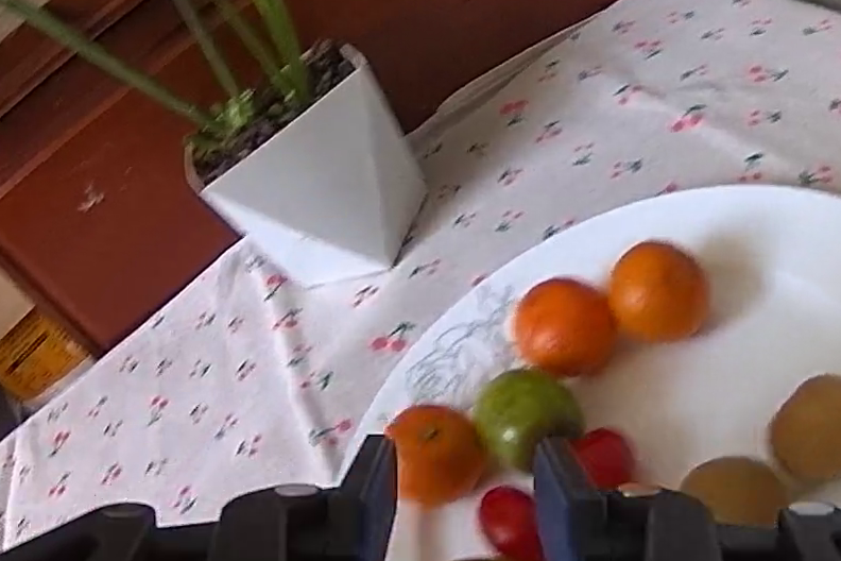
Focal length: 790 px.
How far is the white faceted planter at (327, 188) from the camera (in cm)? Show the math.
True size ~ 8.1 cm
Edges: (256, 245), (400, 131)
Apparent size = sqrt((400 - 256)**2 + (245 - 131)**2) = 184 px
Distance = focal length * true size / apparent size = 790 * 8.1 / 184 = 34.8 cm
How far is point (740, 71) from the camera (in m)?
0.32
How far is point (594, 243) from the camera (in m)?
0.27
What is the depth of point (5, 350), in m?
0.55
